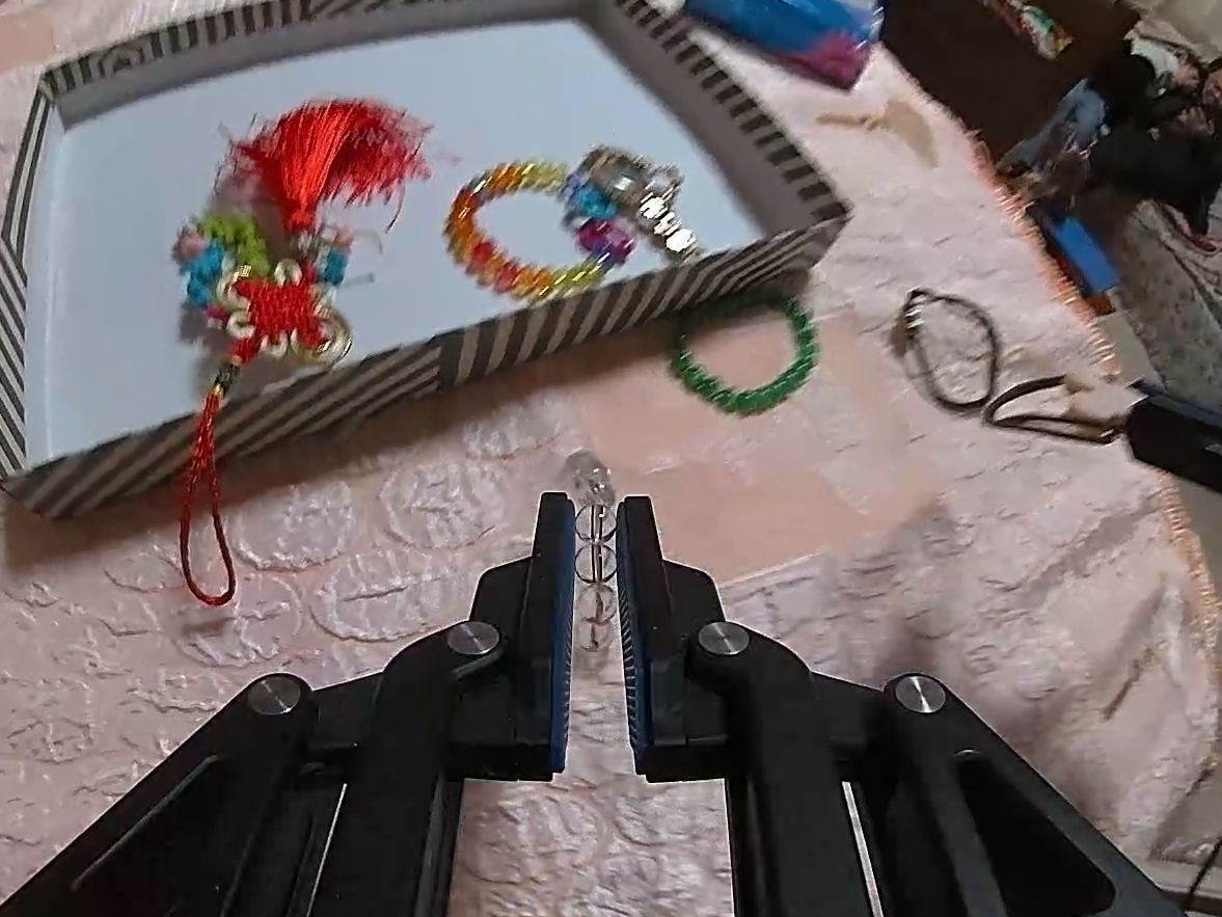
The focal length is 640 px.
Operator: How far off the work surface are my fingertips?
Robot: Roughly 0.062 m.
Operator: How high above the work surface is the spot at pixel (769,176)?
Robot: Roughly 0.016 m.
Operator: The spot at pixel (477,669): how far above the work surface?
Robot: Roughly 0.103 m.
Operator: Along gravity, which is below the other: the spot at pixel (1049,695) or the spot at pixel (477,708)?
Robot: The spot at pixel (1049,695).
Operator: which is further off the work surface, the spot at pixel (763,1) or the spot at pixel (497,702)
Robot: The spot at pixel (497,702).
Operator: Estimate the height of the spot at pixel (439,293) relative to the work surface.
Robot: Roughly 0.000 m.
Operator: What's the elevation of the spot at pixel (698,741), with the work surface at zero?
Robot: Roughly 0.113 m.
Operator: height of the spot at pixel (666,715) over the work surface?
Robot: Roughly 0.111 m.
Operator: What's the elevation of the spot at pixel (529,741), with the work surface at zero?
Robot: Roughly 0.108 m.
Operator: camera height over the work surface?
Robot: Roughly 0.189 m.
